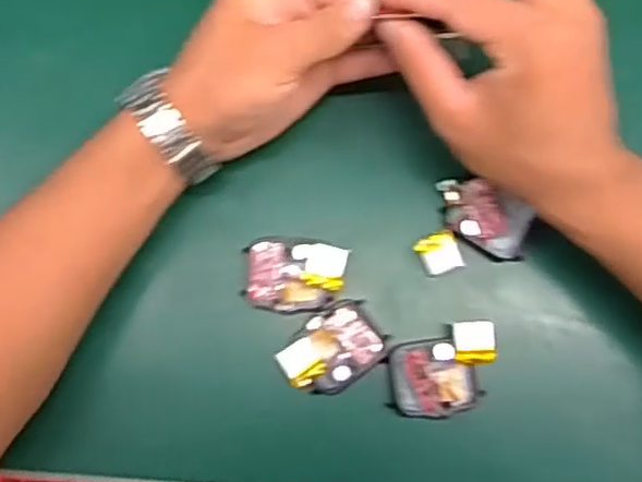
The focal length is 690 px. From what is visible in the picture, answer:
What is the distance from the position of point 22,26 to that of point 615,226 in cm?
37.4

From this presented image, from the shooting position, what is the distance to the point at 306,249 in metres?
0.365

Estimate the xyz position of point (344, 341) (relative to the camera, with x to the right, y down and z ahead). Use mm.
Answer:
(12, 52, 358)

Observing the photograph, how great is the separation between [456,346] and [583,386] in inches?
2.96

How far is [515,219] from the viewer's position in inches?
14.42

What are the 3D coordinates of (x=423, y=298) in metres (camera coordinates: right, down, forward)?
(0.055, 0.030, 0.372)

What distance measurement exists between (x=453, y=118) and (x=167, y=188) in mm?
141

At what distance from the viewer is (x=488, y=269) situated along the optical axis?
37.5 centimetres

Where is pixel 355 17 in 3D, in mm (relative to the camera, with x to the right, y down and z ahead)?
(16, -103, 318)

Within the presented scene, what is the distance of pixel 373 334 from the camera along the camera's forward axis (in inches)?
14.24

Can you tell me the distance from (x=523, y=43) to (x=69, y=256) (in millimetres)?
224

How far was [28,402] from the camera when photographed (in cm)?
34.1

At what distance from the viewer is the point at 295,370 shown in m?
0.350

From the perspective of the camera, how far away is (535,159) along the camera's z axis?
30.2 centimetres

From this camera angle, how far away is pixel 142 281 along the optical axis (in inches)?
14.77

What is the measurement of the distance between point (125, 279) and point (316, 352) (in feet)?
0.361

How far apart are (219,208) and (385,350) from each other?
0.118 metres

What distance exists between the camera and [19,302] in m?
0.317
